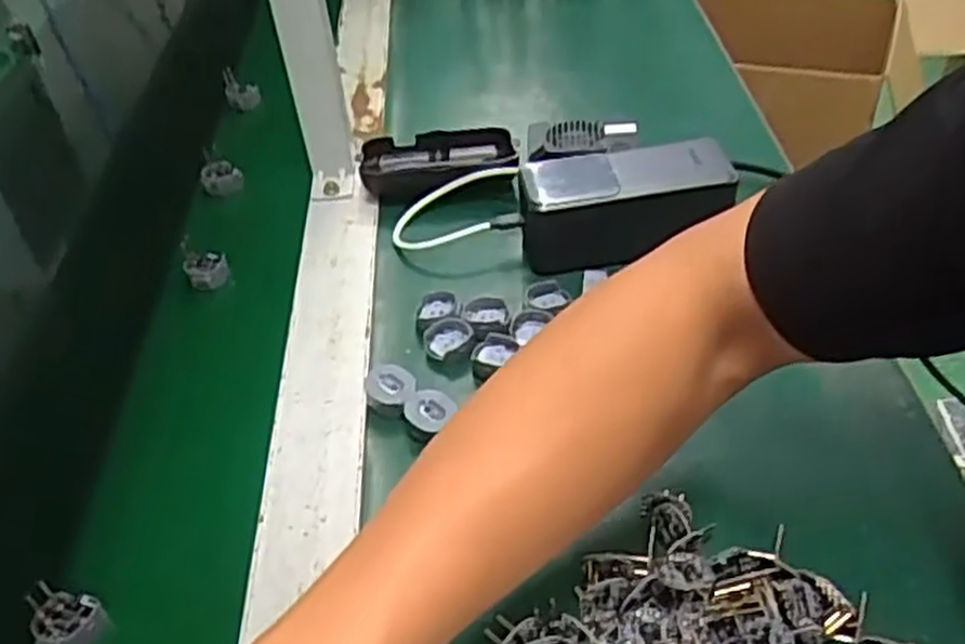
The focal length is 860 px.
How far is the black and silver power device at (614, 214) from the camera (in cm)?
54.2
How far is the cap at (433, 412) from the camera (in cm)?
45.5
